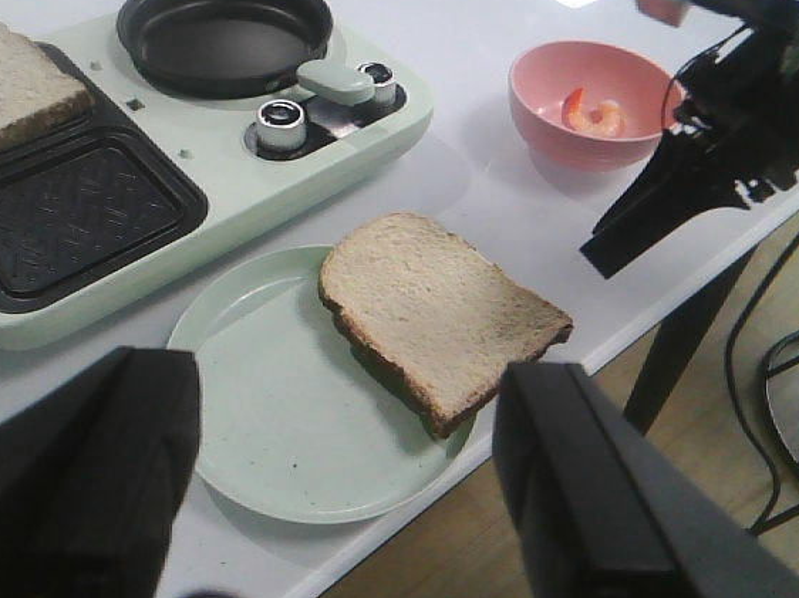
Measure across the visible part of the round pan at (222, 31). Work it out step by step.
Actual size ≈ 16.0 cm
Edges: (118, 33), (330, 33)
Apparent size = 330 − 118 = 212 px
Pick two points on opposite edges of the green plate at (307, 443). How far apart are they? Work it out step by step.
Actual size ≈ 16.8 cm
Edges: (205, 290), (387, 510)
Apparent size = √((387 − 205)² + (510 − 290)²) = 286 px
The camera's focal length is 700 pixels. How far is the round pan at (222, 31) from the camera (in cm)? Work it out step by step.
Depth = focal length × actual size ÷ apparent size = 700 × 16.0 ÷ 212 = 52.8 cm
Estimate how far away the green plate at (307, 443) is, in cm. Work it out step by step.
Depth = focal length × actual size ÷ apparent size = 700 × 16.8 ÷ 286 = 41.1 cm
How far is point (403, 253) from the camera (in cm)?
45.2
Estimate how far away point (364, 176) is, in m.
0.51
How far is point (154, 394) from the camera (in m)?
0.10
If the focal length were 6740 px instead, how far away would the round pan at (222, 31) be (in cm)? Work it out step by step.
Depth = focal length × actual size ÷ apparent size = 6740 × 16.0 ÷ 212 = 508.7 cm
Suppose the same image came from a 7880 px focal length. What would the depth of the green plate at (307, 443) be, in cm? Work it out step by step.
Depth = focal length × actual size ÷ apparent size = 7880 × 16.8 ÷ 286 = 462.9 cm
